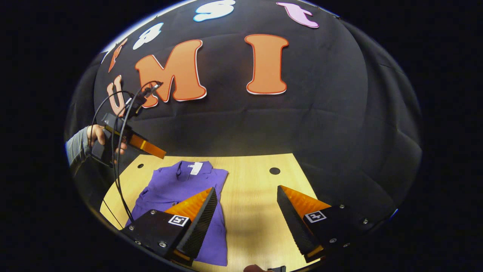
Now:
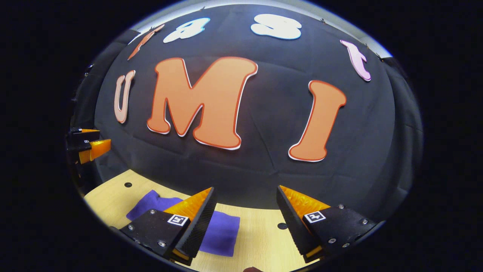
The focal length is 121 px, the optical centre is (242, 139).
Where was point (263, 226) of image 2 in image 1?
[255, 168]
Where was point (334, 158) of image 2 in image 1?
[300, 91]
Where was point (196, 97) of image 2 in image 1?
[168, 73]
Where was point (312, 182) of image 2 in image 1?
[286, 117]
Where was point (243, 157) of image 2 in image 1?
[213, 102]
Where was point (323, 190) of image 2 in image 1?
[304, 127]
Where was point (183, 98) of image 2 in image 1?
[160, 76]
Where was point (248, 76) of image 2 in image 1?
[197, 49]
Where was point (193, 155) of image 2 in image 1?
[178, 113]
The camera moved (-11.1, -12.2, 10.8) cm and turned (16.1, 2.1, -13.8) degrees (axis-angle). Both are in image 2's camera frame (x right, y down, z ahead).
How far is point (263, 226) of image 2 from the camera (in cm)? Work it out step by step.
In image 1: (255, 168)
Lens distortion: too large to triangulate
Depth by eye: about 41.4 cm
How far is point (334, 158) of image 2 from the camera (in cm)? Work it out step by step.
In image 1: (300, 91)
Lens distortion: too large to triangulate
Depth by eye: about 36.8 cm
